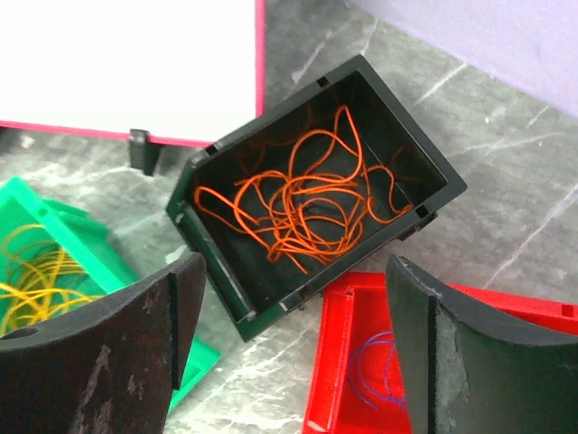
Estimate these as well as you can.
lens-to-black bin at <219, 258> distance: 28.2 centimetres
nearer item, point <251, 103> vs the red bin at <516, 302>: The red bin at <516, 302>
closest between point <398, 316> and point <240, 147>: Point <398, 316>
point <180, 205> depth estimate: 28.9 centimetres
